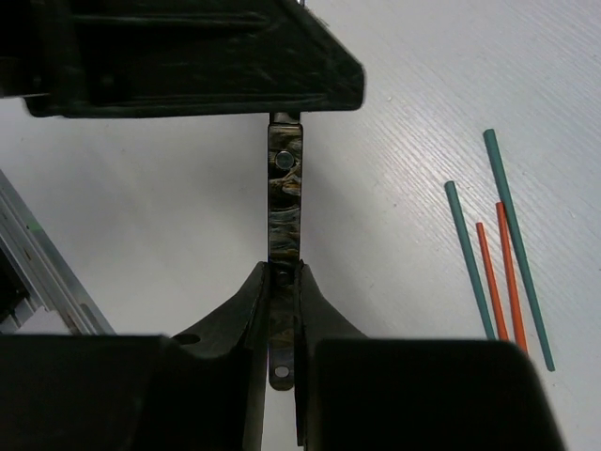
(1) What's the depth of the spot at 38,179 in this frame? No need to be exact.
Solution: 0.41 m
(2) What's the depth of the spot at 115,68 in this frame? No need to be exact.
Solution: 0.10 m
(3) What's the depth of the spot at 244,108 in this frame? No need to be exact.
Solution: 0.11 m
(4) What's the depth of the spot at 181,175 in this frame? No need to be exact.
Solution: 0.36 m
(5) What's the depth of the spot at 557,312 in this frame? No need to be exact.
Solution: 0.27 m
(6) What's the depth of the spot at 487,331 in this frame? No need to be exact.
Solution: 0.28 m
